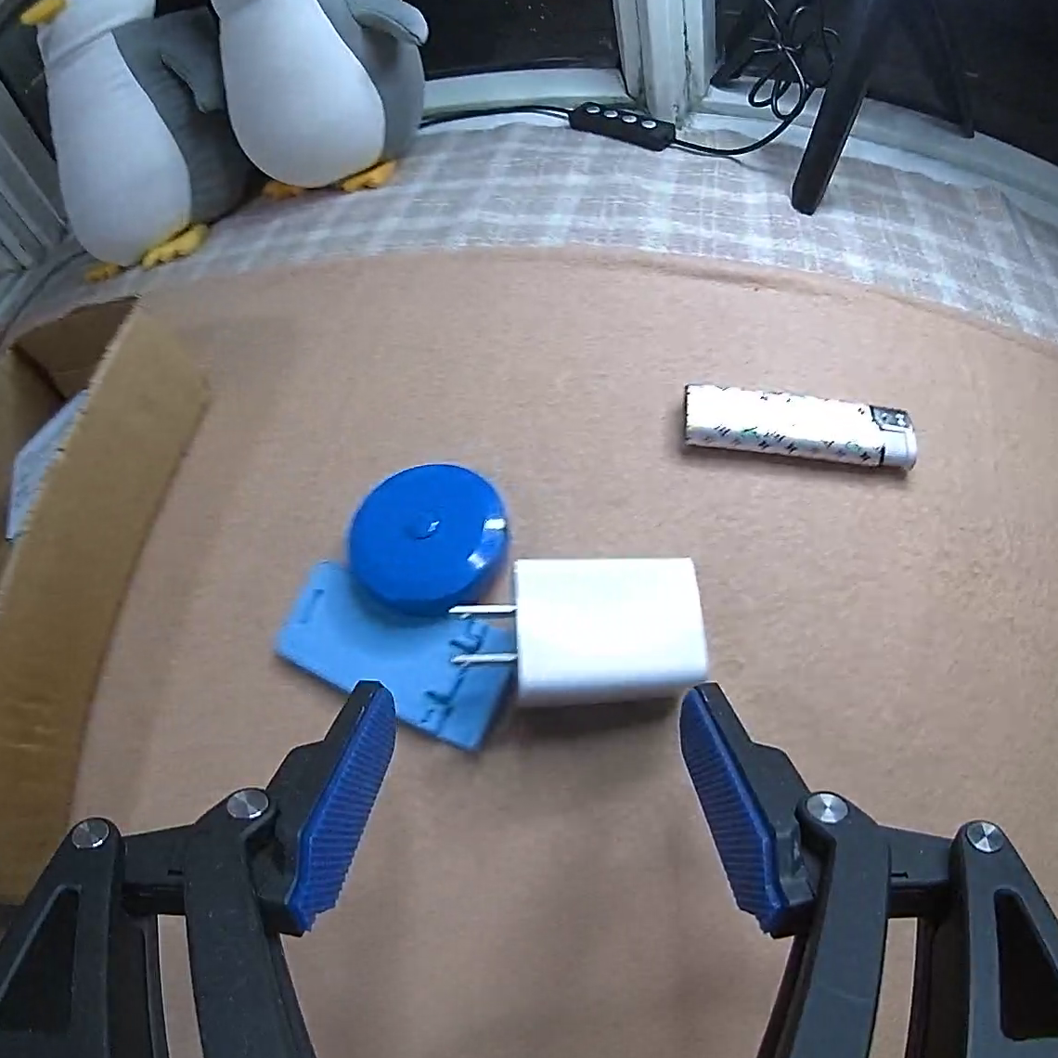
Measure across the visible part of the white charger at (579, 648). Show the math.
Real size ≈ 3.5 cm
Endpoints: (575, 560), (582, 702)
Size in the image = √((582 - 575)² + (702 - 560)²) = 142 px
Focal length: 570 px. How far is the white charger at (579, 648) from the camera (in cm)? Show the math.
Distance = focal length × real size / size in the image = 570 × 3.5 / 142 = 14.0 cm
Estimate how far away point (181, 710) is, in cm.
17.2
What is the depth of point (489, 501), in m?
0.17
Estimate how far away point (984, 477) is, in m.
0.16
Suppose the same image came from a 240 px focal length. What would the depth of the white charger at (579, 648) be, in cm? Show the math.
Distance = focal length × real size / size in the image = 240 × 3.5 / 142 = 5.9 cm
